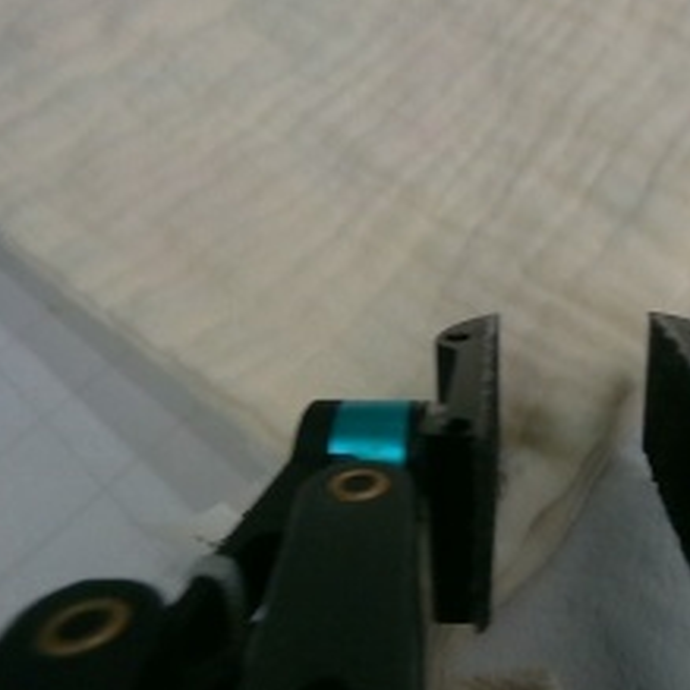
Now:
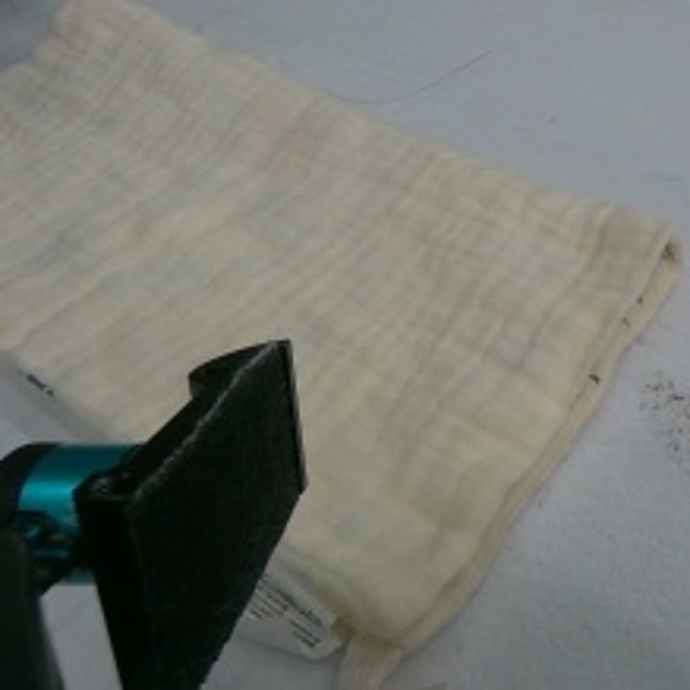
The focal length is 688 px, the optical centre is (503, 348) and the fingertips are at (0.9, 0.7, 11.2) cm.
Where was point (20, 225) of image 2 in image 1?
out of view
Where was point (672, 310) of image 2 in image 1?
out of view
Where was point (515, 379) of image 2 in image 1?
[629, 235]
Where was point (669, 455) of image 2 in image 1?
out of view
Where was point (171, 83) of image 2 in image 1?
out of view
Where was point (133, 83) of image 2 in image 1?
out of view
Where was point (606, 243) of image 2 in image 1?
out of view
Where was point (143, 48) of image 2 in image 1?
out of view
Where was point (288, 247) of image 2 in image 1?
[308, 48]
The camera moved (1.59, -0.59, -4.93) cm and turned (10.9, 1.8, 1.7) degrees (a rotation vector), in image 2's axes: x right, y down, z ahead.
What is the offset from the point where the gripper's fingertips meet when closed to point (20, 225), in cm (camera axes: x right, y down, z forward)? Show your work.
Same point in image 1: out of view, so can't triangulate
Depth ≈ 23.6 cm
Right of the camera ≈ -16.8 cm
Down from the camera ≈ -4.3 cm
Offset = (right, down, depth) - fingertips = (-16.8, -4.3, 23.6) - (0.9, 0.7, 11.2) = (-17.7, -5.0, 12.4) cm
Between the fingers? no
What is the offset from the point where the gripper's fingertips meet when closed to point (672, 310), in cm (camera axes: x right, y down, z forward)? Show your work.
Same point in image 1: out of view, so can't triangulate
Depth ≈ 20.2 cm
Right of the camera = (x - centre x) × depth / focal length = (672 - 503) × 20.2 / 688 = 5.0 cm
Down from the camera = (y - centre y) × depth / focal length = (310 - 348) × 20.2 / 688 = -1.1 cm
Offset = (right, down, depth) - fingertips = (5.0, -1.1, 20.2) - (0.9, 0.7, 11.2) = (4.1, -1.8, 9.0) cm
Between the fingers? no
